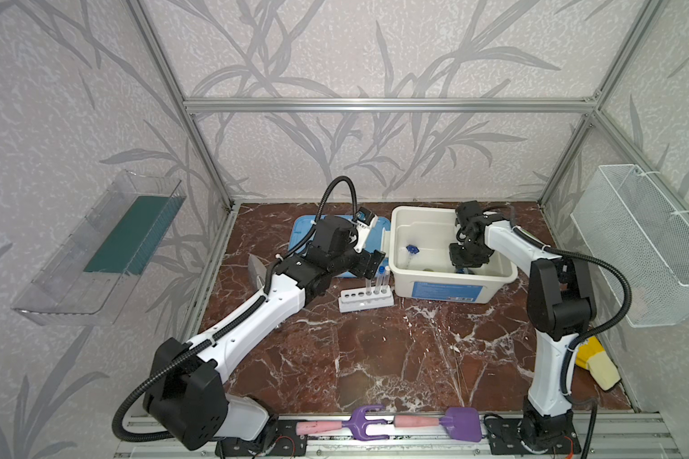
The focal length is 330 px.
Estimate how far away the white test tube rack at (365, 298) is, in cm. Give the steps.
Opposite edges: (337, 302), (393, 295)
Physical size ≈ 16.2 cm
Apparent size = √((393 - 337)² + (302 - 295)²) = 56 px
Depth = focal length × physical size / apparent size = 330 × 16.2 / 56 = 95.5 cm
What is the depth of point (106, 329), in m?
0.720
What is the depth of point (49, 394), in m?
0.601
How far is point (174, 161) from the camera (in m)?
0.970
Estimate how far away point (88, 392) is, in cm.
67.5
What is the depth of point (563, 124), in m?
1.050
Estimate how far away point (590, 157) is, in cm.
104.3
